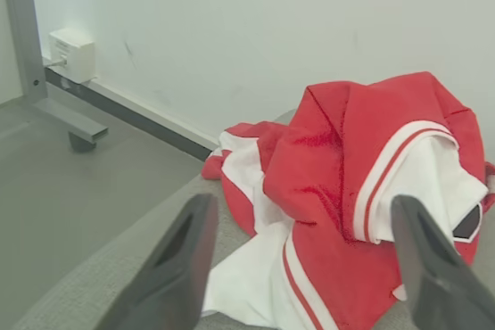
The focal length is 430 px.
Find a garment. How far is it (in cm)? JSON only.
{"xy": [342, 160], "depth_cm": 31.2}
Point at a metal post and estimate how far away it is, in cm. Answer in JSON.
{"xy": [21, 16], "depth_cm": 73.7}
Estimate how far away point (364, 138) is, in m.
0.299
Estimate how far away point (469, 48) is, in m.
0.598
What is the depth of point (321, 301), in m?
0.257
